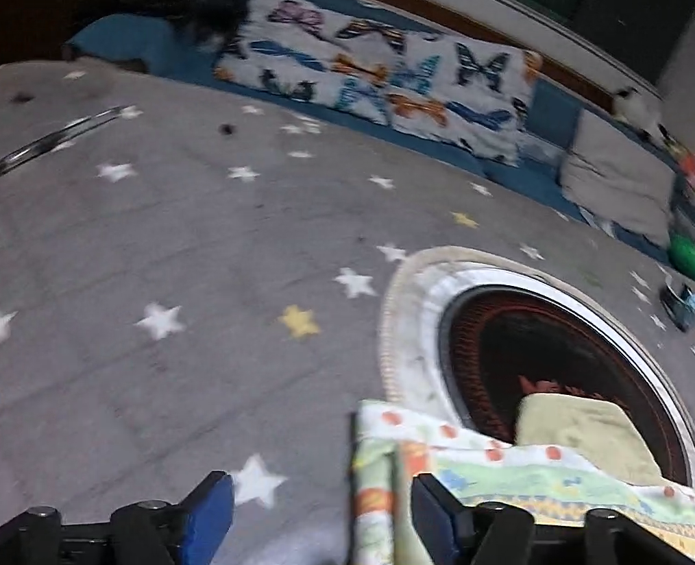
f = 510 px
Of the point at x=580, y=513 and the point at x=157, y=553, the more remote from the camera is the point at x=580, y=513.
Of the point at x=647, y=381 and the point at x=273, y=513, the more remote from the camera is the point at x=647, y=381.
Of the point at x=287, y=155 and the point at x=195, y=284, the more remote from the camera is the point at x=287, y=155.
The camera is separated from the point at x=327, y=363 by 27 cm.
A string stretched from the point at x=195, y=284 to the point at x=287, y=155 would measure 21 cm.
